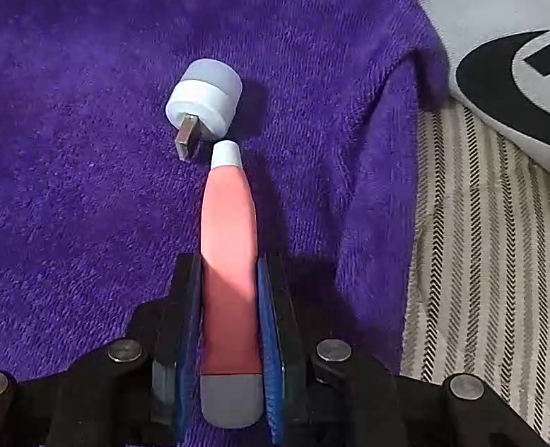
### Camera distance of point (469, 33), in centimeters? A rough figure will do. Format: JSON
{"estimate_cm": 13}

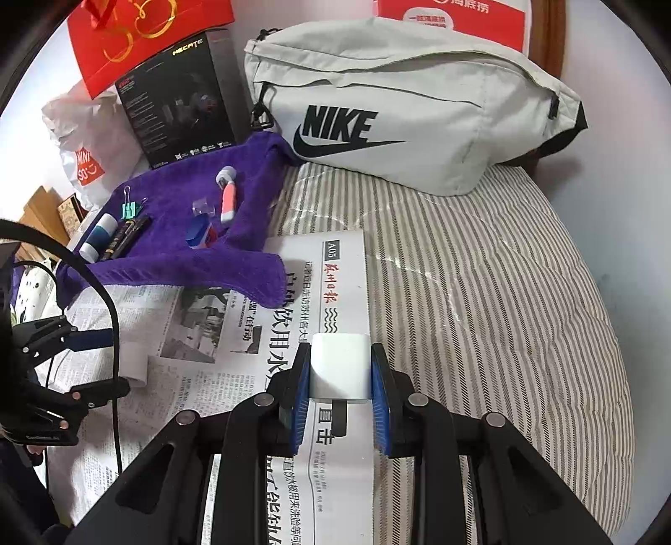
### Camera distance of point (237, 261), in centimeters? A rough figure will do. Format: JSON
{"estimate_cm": 18}

